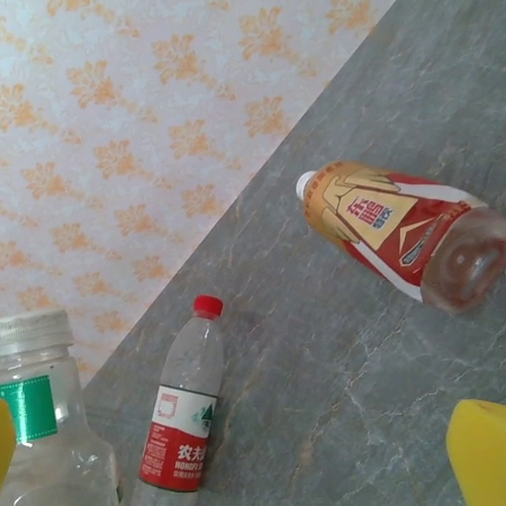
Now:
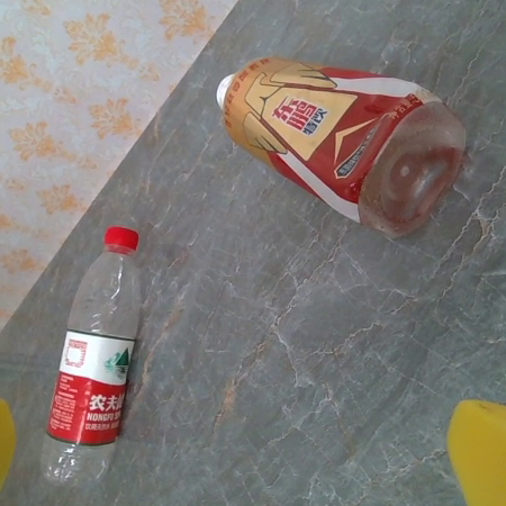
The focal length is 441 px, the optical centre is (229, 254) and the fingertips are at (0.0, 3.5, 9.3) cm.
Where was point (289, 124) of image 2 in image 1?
[361, 219]
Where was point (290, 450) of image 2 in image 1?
[364, 503]
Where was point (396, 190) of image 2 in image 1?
[454, 274]
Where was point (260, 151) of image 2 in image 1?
[335, 238]
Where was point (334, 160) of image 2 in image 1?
[399, 250]
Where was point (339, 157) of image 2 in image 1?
[403, 249]
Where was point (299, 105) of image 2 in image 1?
[369, 204]
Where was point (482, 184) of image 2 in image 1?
out of view
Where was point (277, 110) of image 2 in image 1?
[350, 207]
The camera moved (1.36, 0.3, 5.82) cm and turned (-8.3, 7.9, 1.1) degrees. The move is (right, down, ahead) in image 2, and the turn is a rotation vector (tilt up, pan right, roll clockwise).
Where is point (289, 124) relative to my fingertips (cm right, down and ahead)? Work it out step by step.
Match in image 1: (361, 219)
Lens distortion: small
Corrected for the turn = (361, 219) rotated by (8.3, -7.9, -1.1) degrees = (298, 154)
Shift in y = 154 - 124 = 30 px
Pixels from centre = 154 - 254 = -100 px
Depth = (focal length × move down - pixels from centre × move ahead) / shift = (441 × 0.3 - (-100) × 5.82) / 30 = (132.3 - (-582)) / 30 = 714.3 / 30 = 23.8 cm
Right of the camera = (x - centre x) × depth / focal length = (289 - 229) × 23.8 / 441 = 3.2 cm
Down from the camera = (y - centre y) × depth / focal length = (124 - 254) × 23.8 / 441 = -7.0 cm
From the fingertips = (right, down, depth) - fingertips = (3.2, -7.0, 23.8) - (0.0, 3.5, 9.3) = (3.2, -10.5, 14.5) cm
If I closed now, would that point be between the fingertips? no
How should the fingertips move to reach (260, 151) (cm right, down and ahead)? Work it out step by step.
Match in image 1: (335, 238)
Lens distortion: small
Corrected for the turn = (335, 238) rotated by (8.3, -7.9, -1.1) degrees = (273, 173)
Shift in y = 173 - 151 = 22 px
Pixels from centre = 173 - 254 = -81 px
Depth = (focal length × move down - pixels from centre × move ahead) / shift = (441 × 0.3 - (-81) × 5.82) / 22 = (132.3 - (-471.42)) / 22 = 603.72 / 22 = 27.4 cm
Right of the camera = (x - centre x) × depth / focal length = (260 - 229) × 27.4 / 441 = 1.9 cm
Down from the camera = (y - centre y) × depth / focal length = (151 - 254) × 27.4 / 441 = -6.4 cm
From the fingertips = (right, down, depth) - fingertips = (1.9, -6.4, 27.4) - (0.0, 3.5, 9.3) = (1.9, -9.9, 18.1) cm
If I closed now, would that point be between the fingertips? no
